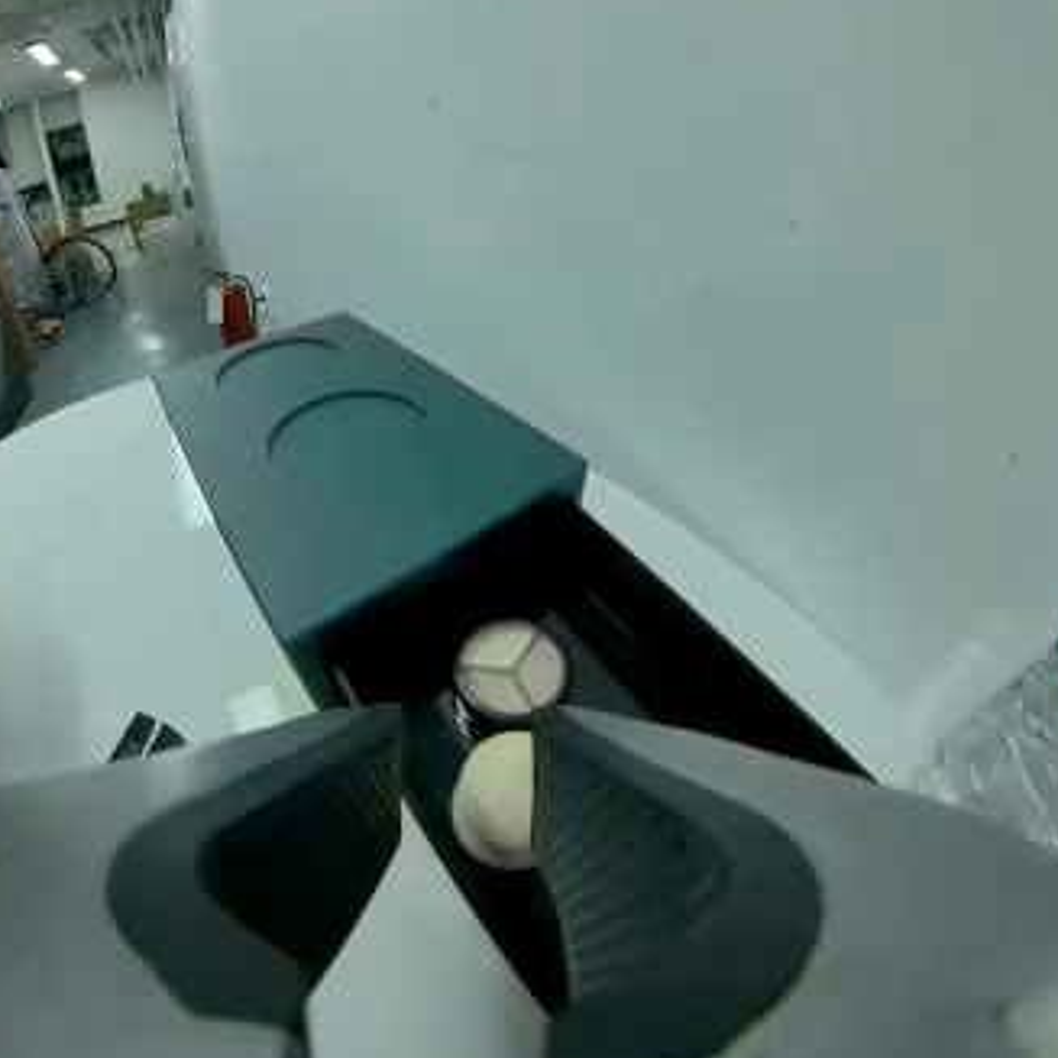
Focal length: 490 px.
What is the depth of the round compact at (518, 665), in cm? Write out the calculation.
Physical size ≈ 4.4 cm
Edge pixels: (463, 694), (558, 646)
Size in the image = √((558 - 463)² + (694 - 646)²) = 106 px
Depth = focal length · physical size / size in the image = 490 · 4.4 / 106 = 20.3 cm
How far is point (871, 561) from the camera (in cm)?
18.4
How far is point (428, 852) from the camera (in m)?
0.16
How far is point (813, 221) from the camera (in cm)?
16.1
